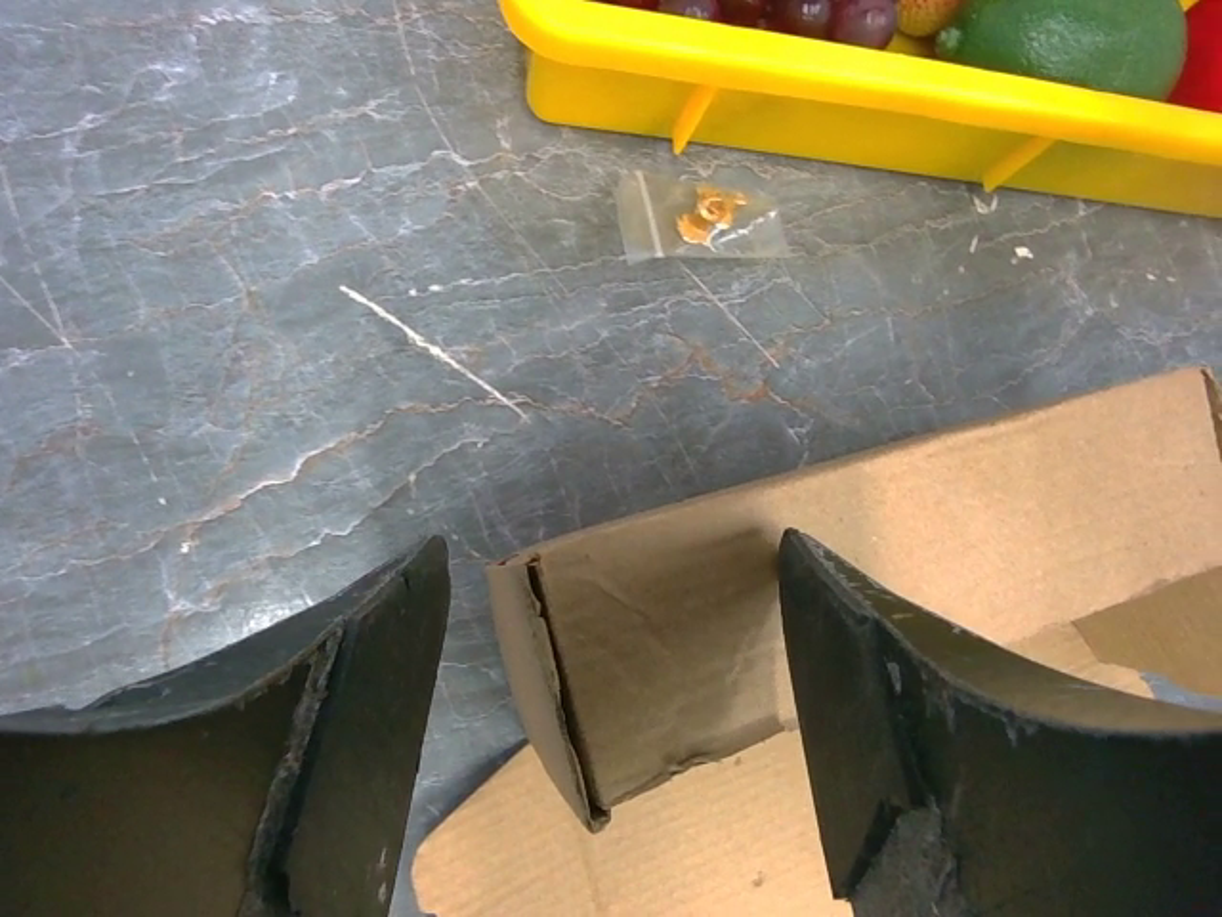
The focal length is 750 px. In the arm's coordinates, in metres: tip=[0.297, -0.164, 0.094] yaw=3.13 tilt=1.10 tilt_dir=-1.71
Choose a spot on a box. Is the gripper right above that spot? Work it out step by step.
Box: at (1045, 526)
Going straight down, the gripper lands at: (611, 558)
Gap right in the image ≈ 0.100 m
Gap up in the image ≈ 0.008 m
Image right, in the arm's axes = (cos(yaw), sin(yaw)) = (cos(3.13), sin(3.13)) = (-1.000, 0.012)
Image up, in the arm's axes = (-sin(yaw), cos(yaw)) = (-0.012, -1.000)
Move = gap right · image right + gap up · image up = 0.100 · (-1.000, 0.012) + 0.008 · (-0.012, -1.000) = (-0.100, -0.007) m
New position = tip + move = (0.297, -0.164) + (-0.100, -0.007) = (0.197, -0.171) m
Length of the move = √((-0.100)² + (-0.007)²) = 0.100 m
Lined up (within 0.02 m)? 0.100 ≥ 0.02, so no
